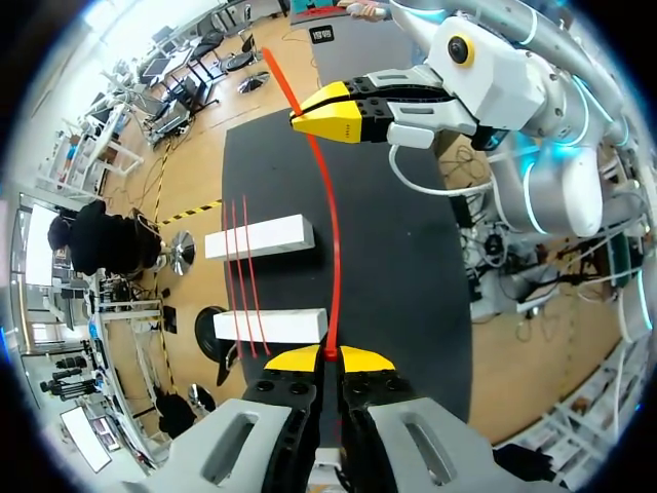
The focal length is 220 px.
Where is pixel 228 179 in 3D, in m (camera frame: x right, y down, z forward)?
(-0.359, -0.256, 0.652)

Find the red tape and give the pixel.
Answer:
[336,261]

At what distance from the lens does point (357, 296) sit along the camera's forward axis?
55.3 centimetres

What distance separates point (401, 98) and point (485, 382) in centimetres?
178.4

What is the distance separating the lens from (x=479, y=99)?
88 millimetres

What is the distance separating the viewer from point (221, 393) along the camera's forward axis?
4.467 feet

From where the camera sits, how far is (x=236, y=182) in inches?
25.38

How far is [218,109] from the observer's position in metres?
1.705

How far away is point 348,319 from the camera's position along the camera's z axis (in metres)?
0.550

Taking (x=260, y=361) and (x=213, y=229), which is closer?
(x=260, y=361)

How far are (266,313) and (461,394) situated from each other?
620mm

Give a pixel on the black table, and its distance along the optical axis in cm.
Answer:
(411,257), 54.4 cm

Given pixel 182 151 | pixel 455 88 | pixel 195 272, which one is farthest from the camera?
pixel 182 151

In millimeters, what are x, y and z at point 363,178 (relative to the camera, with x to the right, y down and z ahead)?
(86, -214, 584)

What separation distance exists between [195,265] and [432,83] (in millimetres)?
1847

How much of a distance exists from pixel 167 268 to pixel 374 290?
6.255 feet

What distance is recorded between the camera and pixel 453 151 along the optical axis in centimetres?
130.9

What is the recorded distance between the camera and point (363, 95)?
0.125 m

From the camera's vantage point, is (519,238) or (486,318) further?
(486,318)
